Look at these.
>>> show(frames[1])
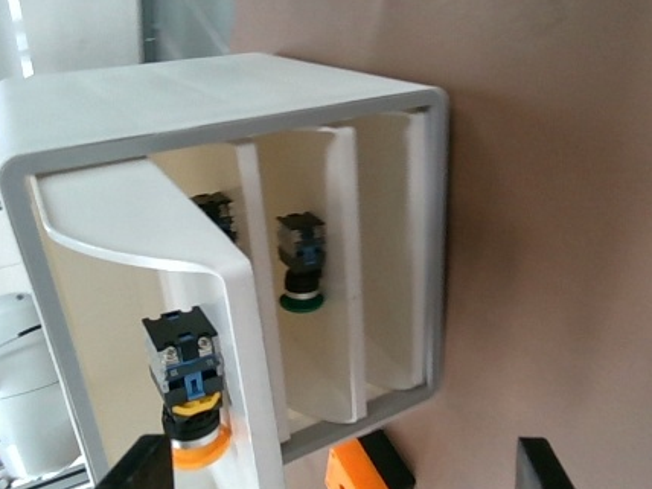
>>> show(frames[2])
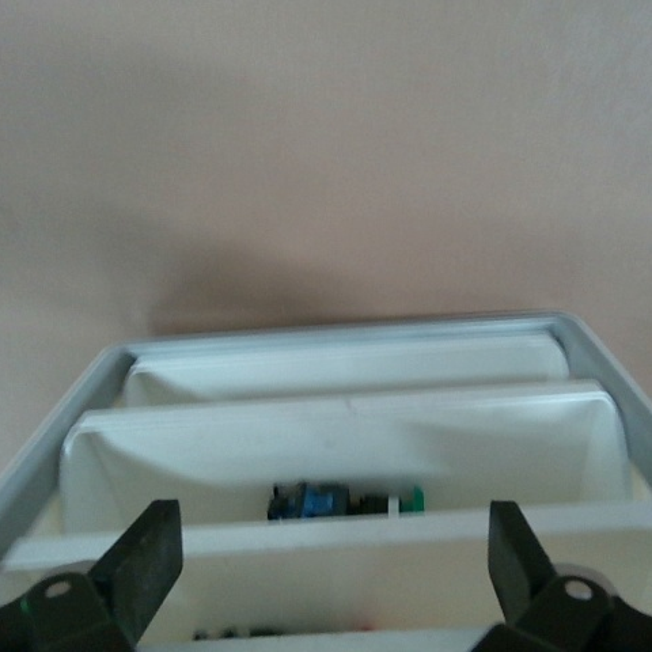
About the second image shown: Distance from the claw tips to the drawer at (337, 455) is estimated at 9.5 cm.
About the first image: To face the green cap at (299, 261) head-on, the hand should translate 5.6 cm to the left and 2.4 cm up.
